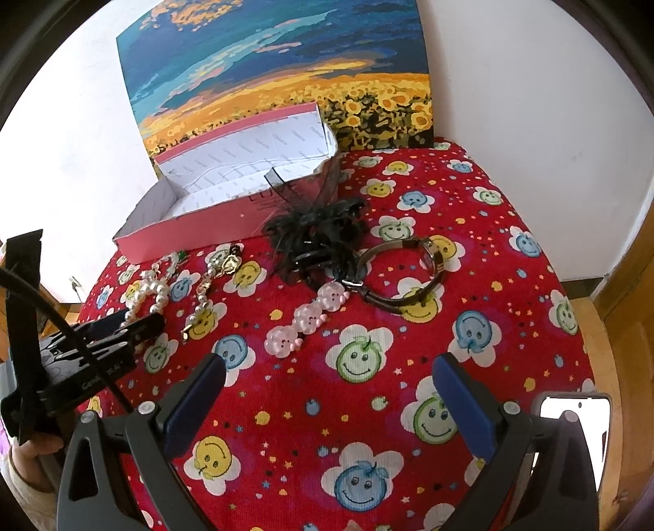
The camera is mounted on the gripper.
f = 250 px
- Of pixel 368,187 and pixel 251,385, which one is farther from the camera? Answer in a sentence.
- Of pixel 251,385 and pixel 368,187, the one with the larger depth is pixel 368,187.
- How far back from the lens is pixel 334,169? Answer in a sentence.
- Along the camera's viewing axis, pixel 334,169 is 21.4 cm out.
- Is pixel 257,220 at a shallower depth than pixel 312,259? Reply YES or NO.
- NO
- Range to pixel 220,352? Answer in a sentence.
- Pixel 220,352 lies at roughly 16.0 cm from the camera.
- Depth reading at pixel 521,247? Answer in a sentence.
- The depth of pixel 521,247 is 16.5 cm.
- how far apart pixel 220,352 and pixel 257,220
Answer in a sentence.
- From pixel 220,352 to pixel 257,220 it is 11.9 cm.
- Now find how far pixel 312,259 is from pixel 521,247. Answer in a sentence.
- As the crow flies, pixel 521,247 to pixel 312,259 is 17.5 cm.
